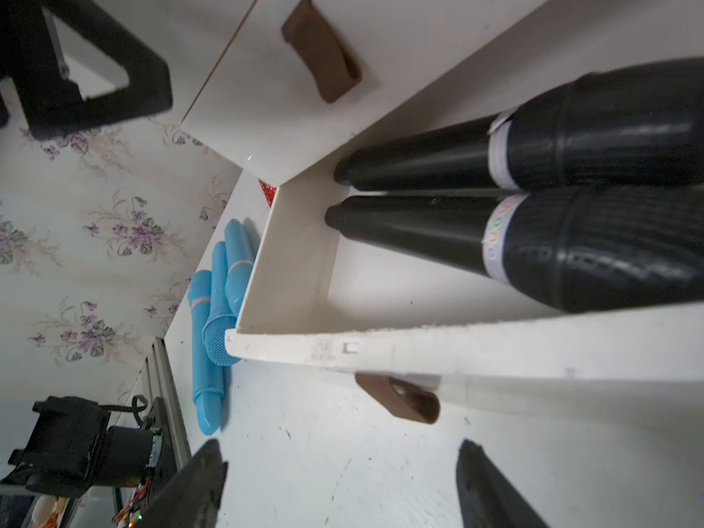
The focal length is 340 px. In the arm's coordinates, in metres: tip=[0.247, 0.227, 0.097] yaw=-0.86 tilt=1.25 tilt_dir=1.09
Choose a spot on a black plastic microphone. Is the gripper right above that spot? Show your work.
Black plastic microphone: at (622, 246)
Going straight down, the gripper lands at: (499, 484)
Error right in the image ≈ 0.077 m
Error up in the image ≈ 0.050 m
Image right, in the arm's axes = (cos(yaw), sin(yaw)) = (cos(-0.86), sin(-0.86)) = (0.652, -0.758)
Image up, in the arm's axes = (-sin(yaw), cos(yaw)) = (0.758, 0.652)
Move = error right × image right + error up × image up = 0.077 × (0.652, -0.758) + 0.050 × (0.758, 0.652) = (0.088, -0.026) m
Goal = tip + move = (0.247, 0.227) + (0.088, -0.026) = (0.335, 0.201) m
Distance to move = √(0.088² + (-0.026)²) = 0.092 m
Lined up (within 0.02 m)? 0.092 ≥ 0.02, so no
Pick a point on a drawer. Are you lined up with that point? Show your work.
Drawer: at (410, 18)
Going straight down, the gripper lands at: (499, 484)
Error right in the image ≈ 0.057 m, ignoring height (the point only appears left of the landing spot because of the viewpoint)
Error up in the image ≈ 0.133 m
Image right, in the arm's axes = (cos(yaw), sin(yaw)) = (cos(-0.86), sin(-0.86)) = (0.652, -0.758)
Image up, in the arm's axes = (-sin(yaw), cos(yaw)) = (0.758, 0.652)
Move = error right × image right + error up × image up = 0.057 × (0.652, -0.758) + 0.133 × (0.758, 0.652) = (0.138, 0.044) m
Goal = tip + move = (0.247, 0.227) + (0.138, 0.044) = (0.385, 0.271) m
Distance to move = √(0.138² + 0.044²) = 0.145 m
Lined up (within 0.02 m)? 0.145 ≥ 0.02, so no
